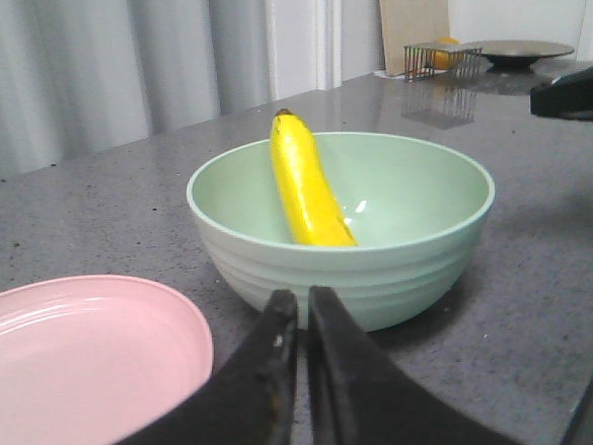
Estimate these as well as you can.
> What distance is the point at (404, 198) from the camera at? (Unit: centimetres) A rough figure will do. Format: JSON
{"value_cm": 40}
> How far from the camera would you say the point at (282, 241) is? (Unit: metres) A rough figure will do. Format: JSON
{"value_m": 0.41}
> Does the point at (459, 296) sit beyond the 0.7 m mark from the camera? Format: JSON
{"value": false}
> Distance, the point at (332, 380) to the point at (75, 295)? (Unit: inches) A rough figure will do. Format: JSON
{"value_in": 12}
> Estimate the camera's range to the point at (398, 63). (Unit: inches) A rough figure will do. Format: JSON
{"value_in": 44}
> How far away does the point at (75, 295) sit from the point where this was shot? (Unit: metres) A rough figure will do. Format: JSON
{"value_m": 0.35}
